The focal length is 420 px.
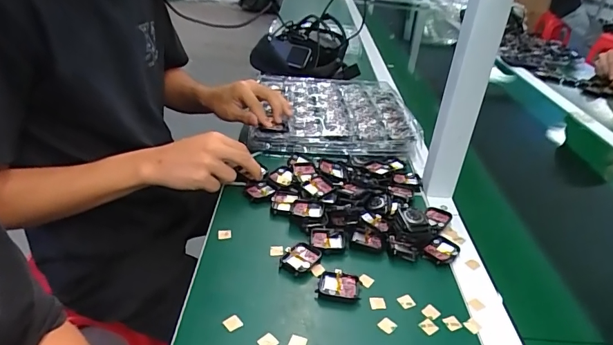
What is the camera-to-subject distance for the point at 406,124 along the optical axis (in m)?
0.754

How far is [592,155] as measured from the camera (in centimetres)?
136.4

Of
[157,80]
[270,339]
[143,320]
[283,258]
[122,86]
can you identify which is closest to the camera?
[270,339]

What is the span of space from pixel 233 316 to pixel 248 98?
1.312ft

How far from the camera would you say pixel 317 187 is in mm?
594

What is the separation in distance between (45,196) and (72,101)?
133 mm

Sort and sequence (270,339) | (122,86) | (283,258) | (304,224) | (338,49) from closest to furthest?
(270,339), (283,258), (304,224), (122,86), (338,49)

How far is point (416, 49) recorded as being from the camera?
2637mm

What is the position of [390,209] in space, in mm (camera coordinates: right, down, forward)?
(117, 51, 581)

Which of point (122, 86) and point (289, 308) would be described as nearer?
point (289, 308)

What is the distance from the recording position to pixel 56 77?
1.796ft

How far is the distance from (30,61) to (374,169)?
1.568ft

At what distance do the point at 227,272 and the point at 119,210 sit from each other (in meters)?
0.312

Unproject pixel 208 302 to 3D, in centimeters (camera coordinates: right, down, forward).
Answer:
(-10.2, 13.5, 44.2)

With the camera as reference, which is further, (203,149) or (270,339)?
(203,149)

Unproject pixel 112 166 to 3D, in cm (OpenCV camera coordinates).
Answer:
(-26.1, -0.7, 57.8)

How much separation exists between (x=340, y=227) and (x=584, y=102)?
1029 mm

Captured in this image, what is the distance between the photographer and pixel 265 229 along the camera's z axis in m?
0.552

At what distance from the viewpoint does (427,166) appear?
636 millimetres

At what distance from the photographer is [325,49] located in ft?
3.563

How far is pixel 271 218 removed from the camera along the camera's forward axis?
572 millimetres

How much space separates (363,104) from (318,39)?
34.8cm

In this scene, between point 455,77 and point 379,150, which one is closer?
point 455,77
